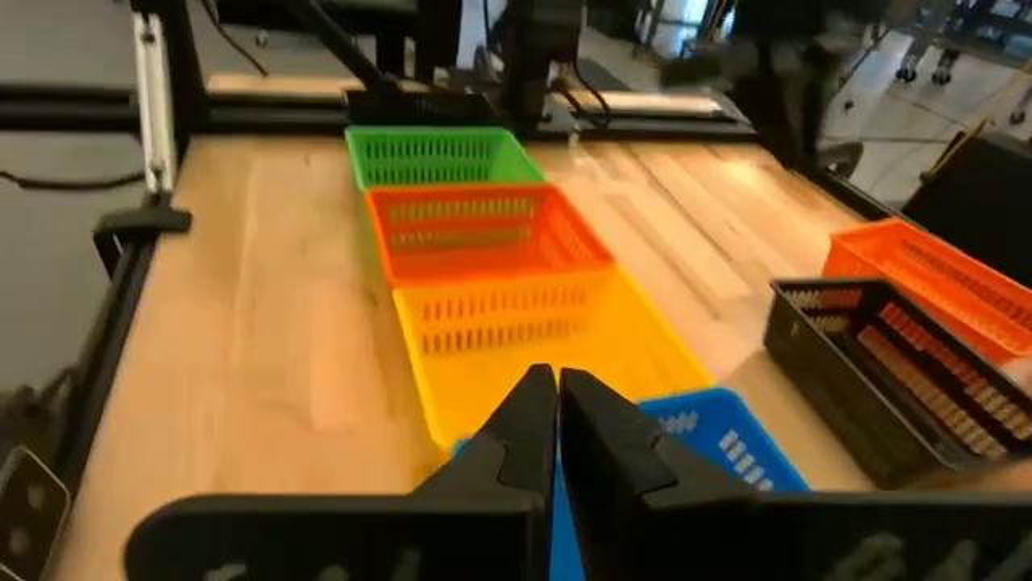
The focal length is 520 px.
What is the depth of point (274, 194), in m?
0.46
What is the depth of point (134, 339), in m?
0.31
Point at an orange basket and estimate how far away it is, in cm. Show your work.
Pixel: (471, 231)
Endpoints: (376, 237), (583, 220)
Size in the image = √((583 - 376)² + (237 - 220)²) = 208 px
Physical size ≈ 15.5 cm
Distance from the camera = focal length · physical size / size in the image = 520 · 15.5 / 208 = 38.8 cm
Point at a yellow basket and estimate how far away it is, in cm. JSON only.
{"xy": [574, 320], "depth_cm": 35.4}
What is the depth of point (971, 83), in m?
4.01
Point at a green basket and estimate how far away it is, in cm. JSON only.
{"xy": [403, 155], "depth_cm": 46.2}
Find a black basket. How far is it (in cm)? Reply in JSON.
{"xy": [926, 412], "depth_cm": 36.5}
